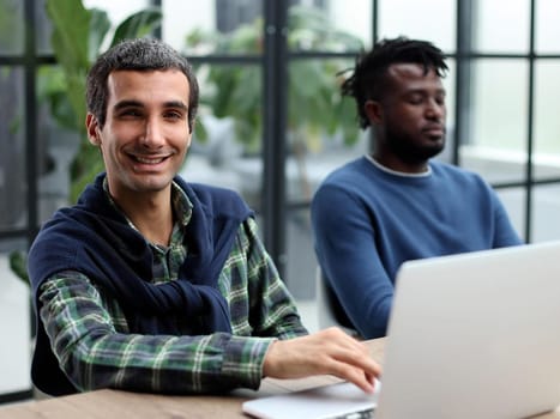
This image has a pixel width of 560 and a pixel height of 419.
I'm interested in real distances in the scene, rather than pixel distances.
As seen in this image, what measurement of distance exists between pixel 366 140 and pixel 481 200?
4.13 feet

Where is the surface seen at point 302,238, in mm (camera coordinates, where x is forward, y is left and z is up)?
(3964, -78, -100)

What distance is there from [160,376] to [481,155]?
10.1ft

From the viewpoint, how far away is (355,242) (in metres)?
2.59

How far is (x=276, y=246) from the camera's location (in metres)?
3.88

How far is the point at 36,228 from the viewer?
339 cm

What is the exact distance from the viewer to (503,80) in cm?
453

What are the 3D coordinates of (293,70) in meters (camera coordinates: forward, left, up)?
(3.83, -0.04, 0.46)

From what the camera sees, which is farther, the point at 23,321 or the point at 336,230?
the point at 23,321

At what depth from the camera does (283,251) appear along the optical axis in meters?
3.90

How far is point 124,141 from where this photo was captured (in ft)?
6.15

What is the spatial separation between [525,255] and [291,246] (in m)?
2.55

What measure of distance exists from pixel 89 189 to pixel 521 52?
2.98 meters

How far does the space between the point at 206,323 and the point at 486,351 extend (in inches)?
24.3

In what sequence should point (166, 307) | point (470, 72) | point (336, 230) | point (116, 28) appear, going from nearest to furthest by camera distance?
point (166, 307)
point (336, 230)
point (116, 28)
point (470, 72)

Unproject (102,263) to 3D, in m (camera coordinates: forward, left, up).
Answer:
(1.83, 0.28, -0.09)

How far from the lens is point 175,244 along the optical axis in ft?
6.40

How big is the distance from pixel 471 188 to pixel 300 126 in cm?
114

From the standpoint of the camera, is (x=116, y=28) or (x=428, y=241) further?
(x=116, y=28)

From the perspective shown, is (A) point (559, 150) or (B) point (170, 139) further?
(A) point (559, 150)

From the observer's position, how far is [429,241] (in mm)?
2733

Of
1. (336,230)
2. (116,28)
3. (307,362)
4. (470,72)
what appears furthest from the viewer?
(470,72)

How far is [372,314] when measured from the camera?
2.50m
